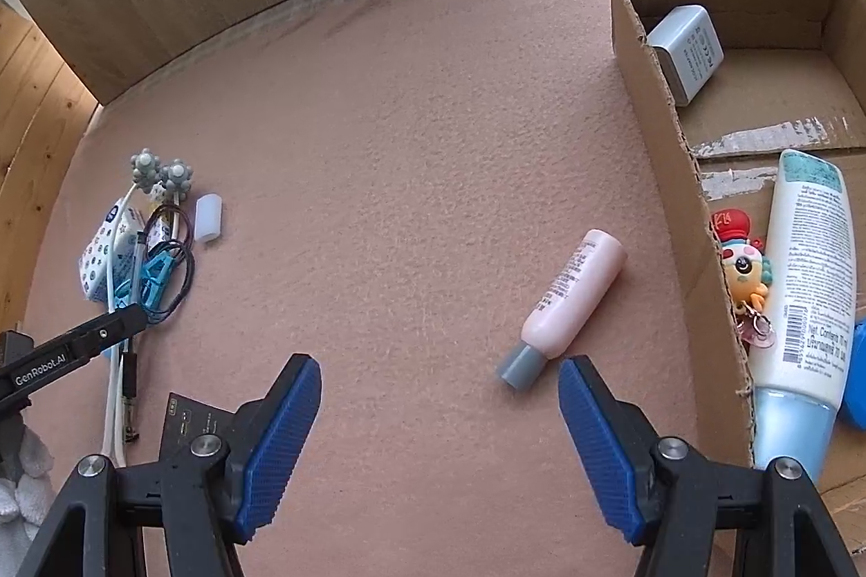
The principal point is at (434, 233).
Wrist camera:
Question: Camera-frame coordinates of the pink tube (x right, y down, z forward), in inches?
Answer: (2.0, 0.7, 6.2)

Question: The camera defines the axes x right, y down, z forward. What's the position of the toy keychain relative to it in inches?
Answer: (4.5, 0.3, 5.1)

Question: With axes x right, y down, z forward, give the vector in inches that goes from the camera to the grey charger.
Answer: (4.7, -3.7, 6.3)

